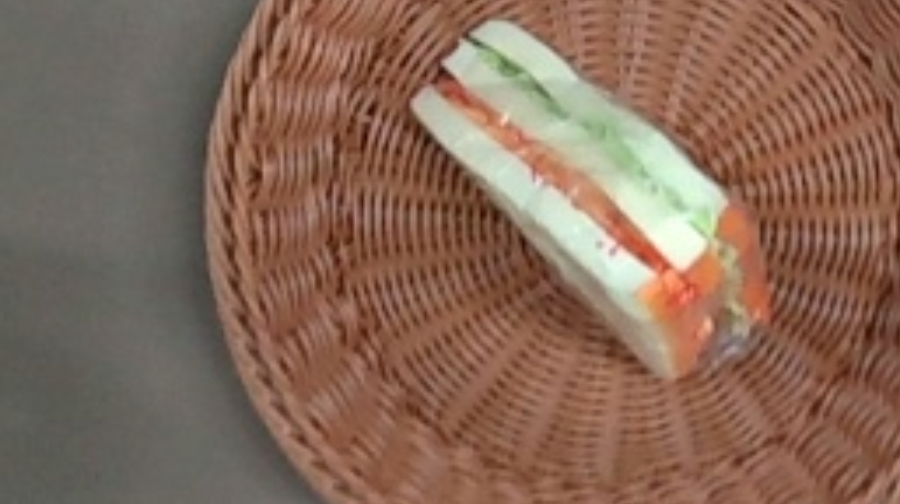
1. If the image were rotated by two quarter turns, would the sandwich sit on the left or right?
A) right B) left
B
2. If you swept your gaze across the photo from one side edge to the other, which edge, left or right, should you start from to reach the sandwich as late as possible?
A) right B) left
B
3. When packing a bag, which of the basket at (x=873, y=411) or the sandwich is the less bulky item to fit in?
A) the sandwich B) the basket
A
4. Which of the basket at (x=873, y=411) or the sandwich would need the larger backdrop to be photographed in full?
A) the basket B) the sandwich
A
